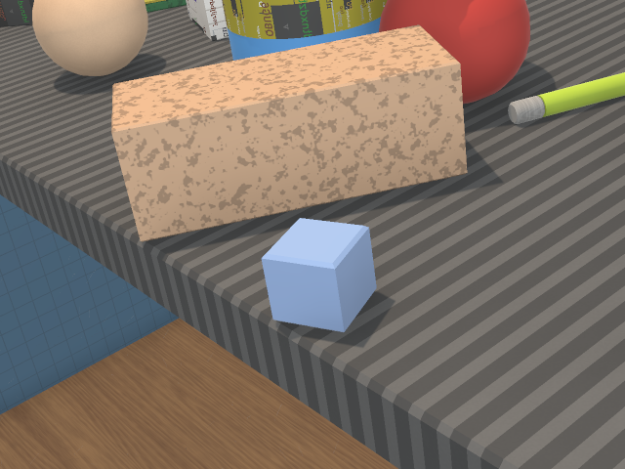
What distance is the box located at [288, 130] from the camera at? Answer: It's roughly 35 centimetres from the lens.
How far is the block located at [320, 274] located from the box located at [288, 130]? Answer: The distance is about 9 centimetres.
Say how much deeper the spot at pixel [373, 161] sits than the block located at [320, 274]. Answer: That's about 8 centimetres.
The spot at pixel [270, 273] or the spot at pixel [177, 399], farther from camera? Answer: The spot at pixel [177, 399] is farther.
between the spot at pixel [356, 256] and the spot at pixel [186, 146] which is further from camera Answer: That would be the spot at pixel [186, 146].
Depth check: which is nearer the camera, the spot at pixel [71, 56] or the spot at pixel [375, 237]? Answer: The spot at pixel [375, 237], by the look of it.
